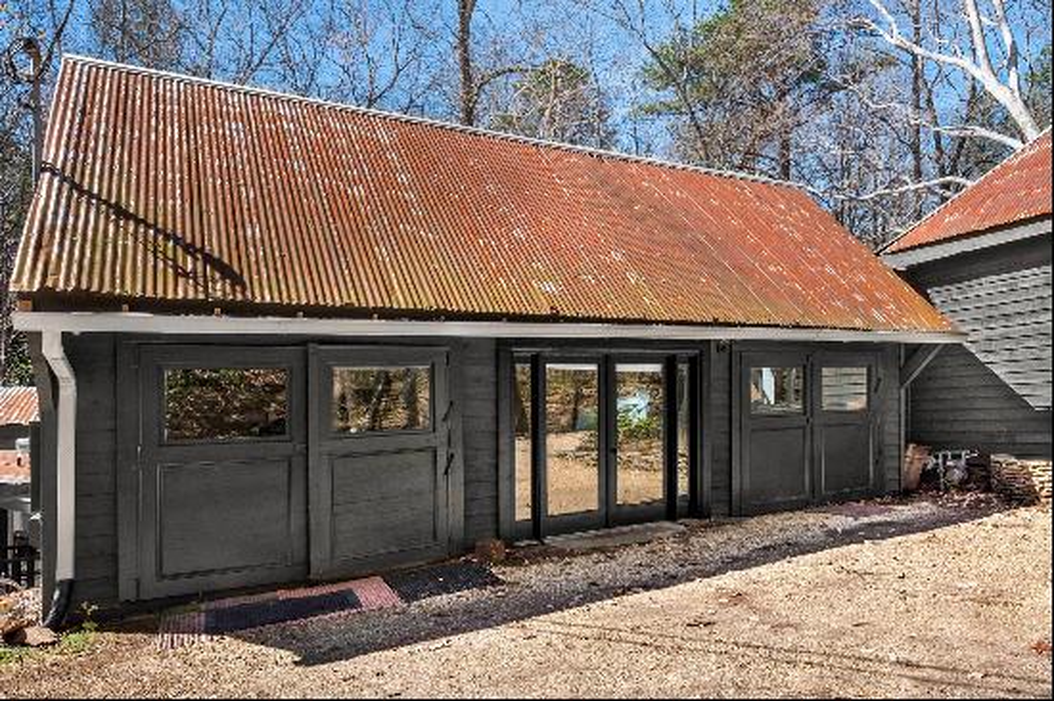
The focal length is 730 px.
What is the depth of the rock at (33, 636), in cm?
484.4
